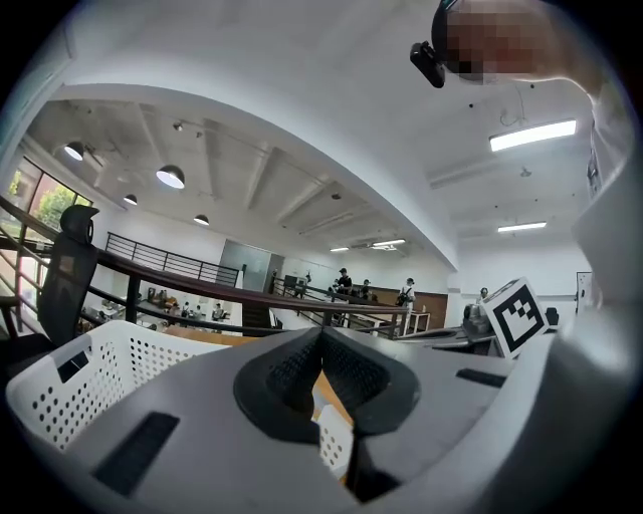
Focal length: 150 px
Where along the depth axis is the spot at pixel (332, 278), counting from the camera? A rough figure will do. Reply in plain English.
Somewhere near 21 ft.

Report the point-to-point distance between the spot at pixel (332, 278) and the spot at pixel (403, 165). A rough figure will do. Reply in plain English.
My estimate is 16 ft.

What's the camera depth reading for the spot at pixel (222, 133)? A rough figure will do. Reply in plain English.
About 8 ft.

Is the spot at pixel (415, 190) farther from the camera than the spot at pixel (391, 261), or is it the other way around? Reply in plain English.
The spot at pixel (391, 261) is further.

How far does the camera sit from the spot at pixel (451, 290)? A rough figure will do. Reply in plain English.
Roughly 13 ft from the viewpoint.

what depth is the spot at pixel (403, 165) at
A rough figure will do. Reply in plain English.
I'd estimate 7 ft.

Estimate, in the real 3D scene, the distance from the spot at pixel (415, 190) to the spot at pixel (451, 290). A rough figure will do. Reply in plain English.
I'd say 12 ft.

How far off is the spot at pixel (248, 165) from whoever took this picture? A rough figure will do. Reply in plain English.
Approximately 11 ft.

